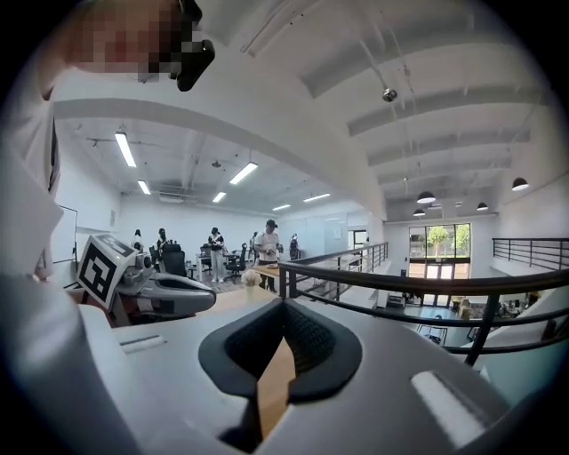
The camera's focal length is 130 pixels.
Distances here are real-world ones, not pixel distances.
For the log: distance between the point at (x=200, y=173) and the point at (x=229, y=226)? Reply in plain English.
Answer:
The actual distance between the point at (x=200, y=173) and the point at (x=229, y=226) is close to 2.80 m.
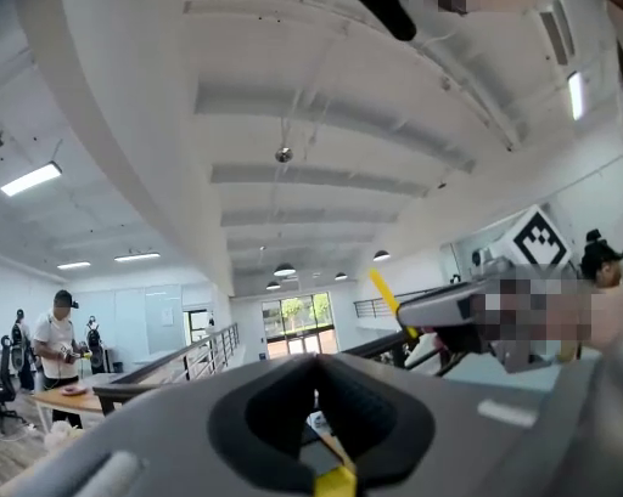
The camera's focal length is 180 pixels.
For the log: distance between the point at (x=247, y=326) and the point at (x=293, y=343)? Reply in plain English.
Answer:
The actual distance between the point at (x=247, y=326) and the point at (x=293, y=343) is close to 1.92 m.
